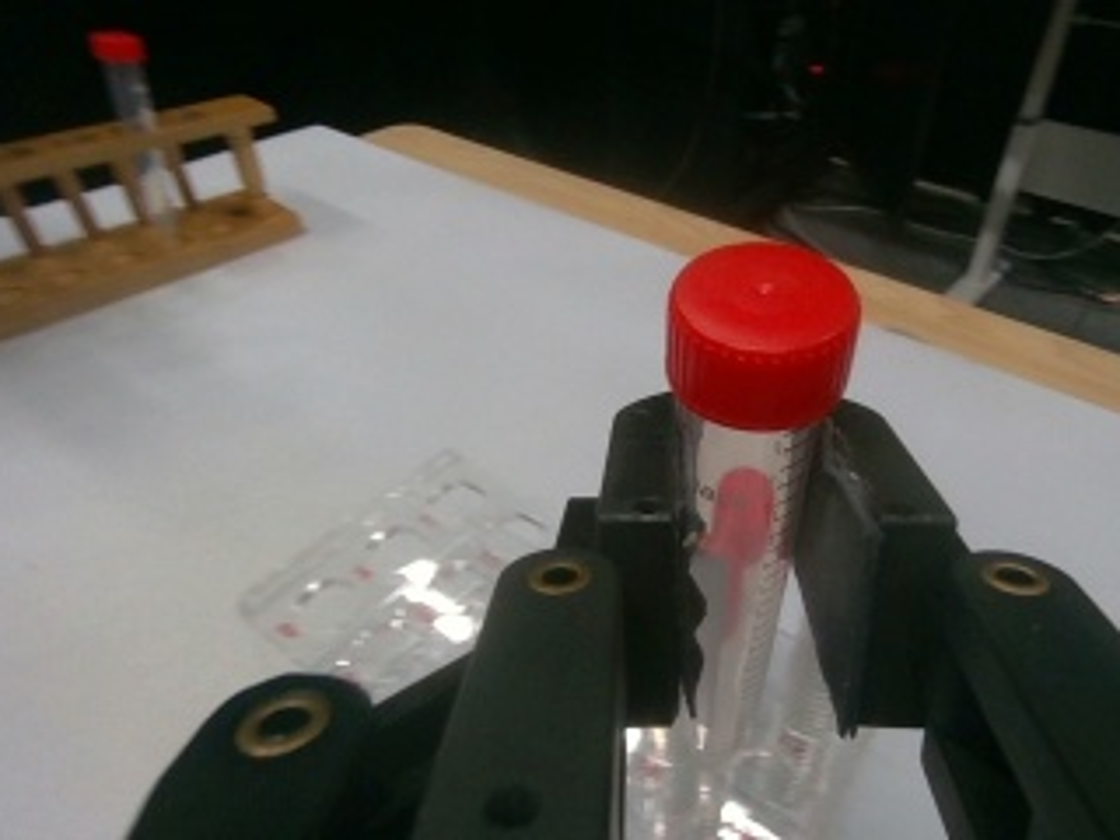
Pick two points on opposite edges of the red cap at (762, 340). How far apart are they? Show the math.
Physical span: about 1.8 cm
Edge pixels: (757, 429), (768, 244)
Span in pixels = sqrt((768 - 757)^2 + (429 - 244)^2) = 185 px
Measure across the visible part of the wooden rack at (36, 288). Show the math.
Physical span: about 9.1 cm
Edge pixels: (77, 130), (115, 298)
Span in pixels = sqrt((115 - 77)^2 + (298 - 130)^2) = 172 px
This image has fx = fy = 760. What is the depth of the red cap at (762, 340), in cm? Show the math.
Distance from the camera = focal length * physical span / span in pixels = 760 * 1.8 / 185 = 7.4 cm
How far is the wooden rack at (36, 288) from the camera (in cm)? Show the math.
Distance from the camera = focal length * physical span / span in pixels = 760 * 9.1 / 172 = 40.2 cm
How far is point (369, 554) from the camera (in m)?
0.214
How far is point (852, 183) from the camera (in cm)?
221.3
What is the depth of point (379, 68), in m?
1.474
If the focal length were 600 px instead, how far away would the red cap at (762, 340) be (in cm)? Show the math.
Distance from the camera = focal length * physical span / span in pixels = 600 * 1.8 / 185 = 5.8 cm
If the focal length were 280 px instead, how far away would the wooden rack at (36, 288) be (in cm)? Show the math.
Distance from the camera = focal length * physical span / span in pixels = 280 * 9.1 / 172 = 14.8 cm
